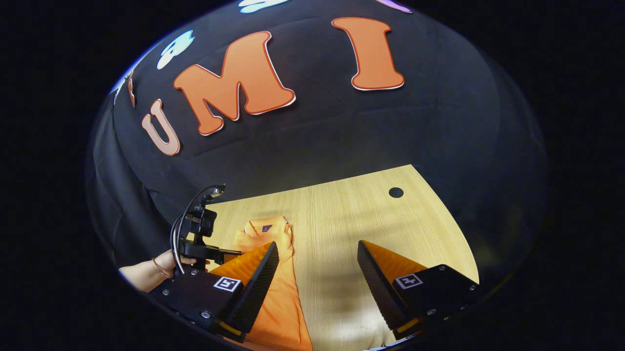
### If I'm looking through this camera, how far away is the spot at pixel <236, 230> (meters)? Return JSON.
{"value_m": 0.546}

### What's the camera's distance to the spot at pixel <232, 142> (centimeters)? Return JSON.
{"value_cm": 47.7}

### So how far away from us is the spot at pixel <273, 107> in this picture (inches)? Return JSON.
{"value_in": 15.3}

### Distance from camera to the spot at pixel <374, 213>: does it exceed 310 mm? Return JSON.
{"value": true}

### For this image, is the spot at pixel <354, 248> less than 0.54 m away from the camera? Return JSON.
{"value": true}

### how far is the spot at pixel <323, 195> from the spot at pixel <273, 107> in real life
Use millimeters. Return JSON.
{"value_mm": 393}

